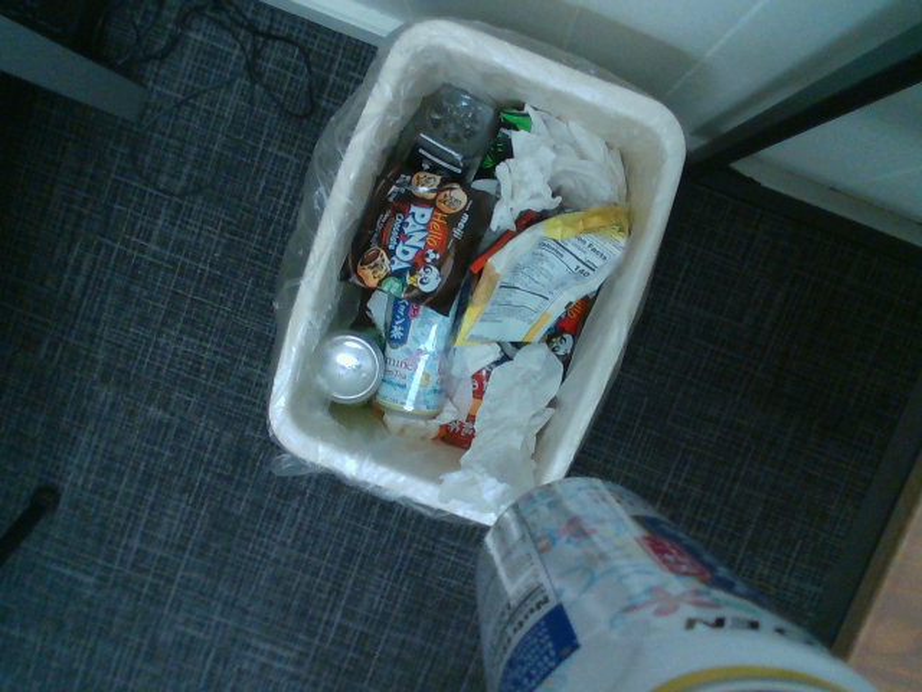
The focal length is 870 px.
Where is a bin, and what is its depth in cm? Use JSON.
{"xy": [440, 51], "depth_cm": 60.0}
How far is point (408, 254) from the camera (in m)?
0.639
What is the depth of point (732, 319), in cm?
94.1
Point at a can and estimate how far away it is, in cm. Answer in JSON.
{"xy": [350, 368], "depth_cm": 65.8}
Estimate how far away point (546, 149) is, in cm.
63.6
